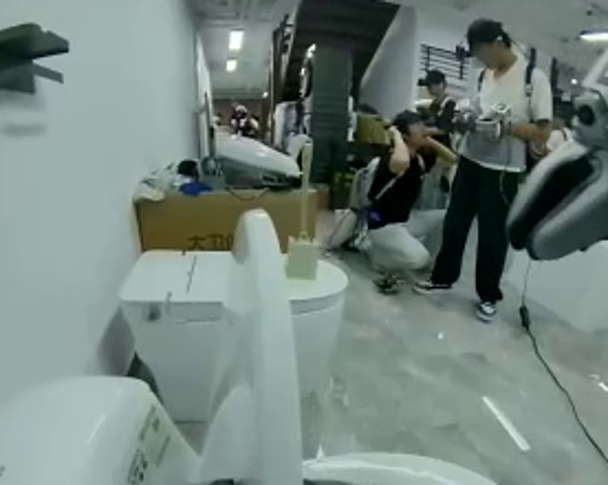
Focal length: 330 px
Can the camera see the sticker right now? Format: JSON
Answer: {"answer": true}
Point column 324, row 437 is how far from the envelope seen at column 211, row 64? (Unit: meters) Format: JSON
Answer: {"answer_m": null}
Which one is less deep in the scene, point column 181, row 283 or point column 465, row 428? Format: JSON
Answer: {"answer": "point column 181, row 283"}
